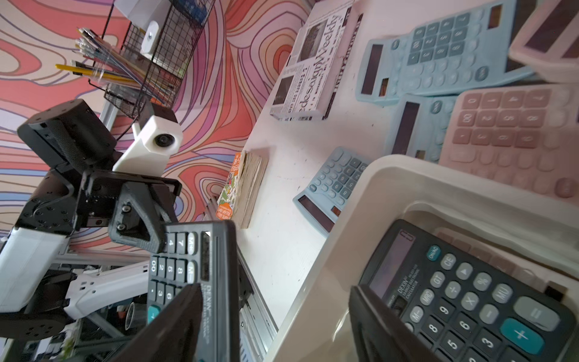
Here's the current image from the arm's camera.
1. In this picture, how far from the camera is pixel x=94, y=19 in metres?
0.460 meters
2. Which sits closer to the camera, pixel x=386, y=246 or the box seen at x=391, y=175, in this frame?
the box seen at x=391, y=175
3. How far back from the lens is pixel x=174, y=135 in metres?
0.225 meters
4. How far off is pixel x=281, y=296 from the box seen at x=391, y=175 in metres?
0.342 meters
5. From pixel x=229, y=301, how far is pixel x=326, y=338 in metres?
0.229 meters
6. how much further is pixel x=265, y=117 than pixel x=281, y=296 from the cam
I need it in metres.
0.245 meters
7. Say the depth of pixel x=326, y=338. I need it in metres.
0.286 meters
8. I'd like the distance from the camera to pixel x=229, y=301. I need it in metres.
0.130 meters
